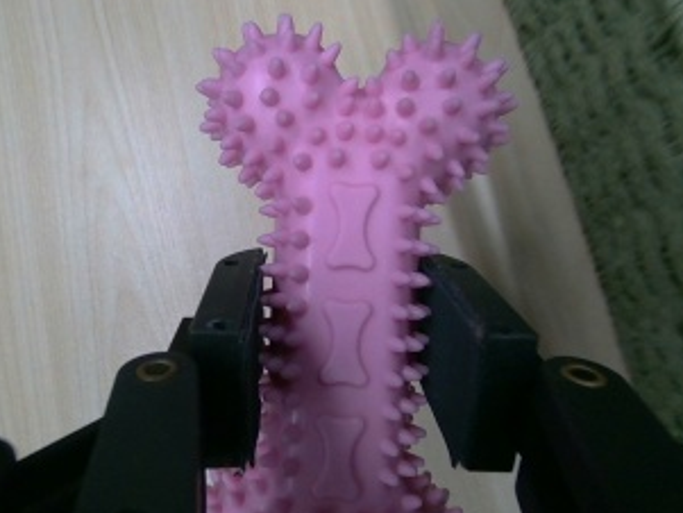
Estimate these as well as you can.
which is deeper point (409, 125) or point (153, 101)
[a] point (153, 101)
[b] point (409, 125)
a

I'd like to know which is nearer the camera: the basket seen at (672, 184) or the toy seen at (352, 262).
[a] the basket
[b] the toy
b

Give me the depth of point (257, 477).
[a] 4cm
[b] 5cm
[c] 8cm
[d] 2cm
c

